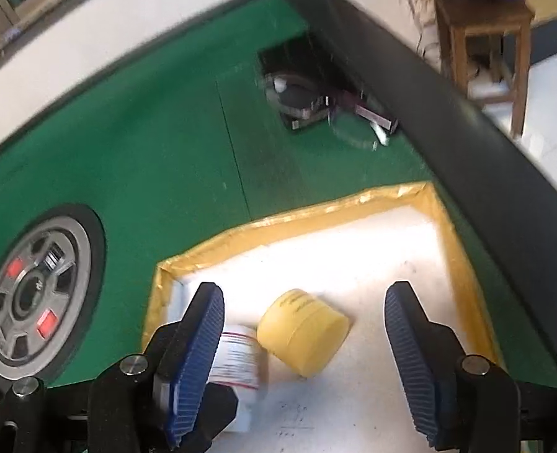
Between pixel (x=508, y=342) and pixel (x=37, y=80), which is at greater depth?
pixel (x=37, y=80)
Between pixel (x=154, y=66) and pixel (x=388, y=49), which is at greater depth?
pixel (x=154, y=66)
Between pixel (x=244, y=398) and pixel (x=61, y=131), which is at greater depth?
pixel (x=61, y=131)
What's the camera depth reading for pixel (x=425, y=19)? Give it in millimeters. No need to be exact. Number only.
1388
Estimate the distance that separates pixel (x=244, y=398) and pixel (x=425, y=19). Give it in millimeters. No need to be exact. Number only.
1677
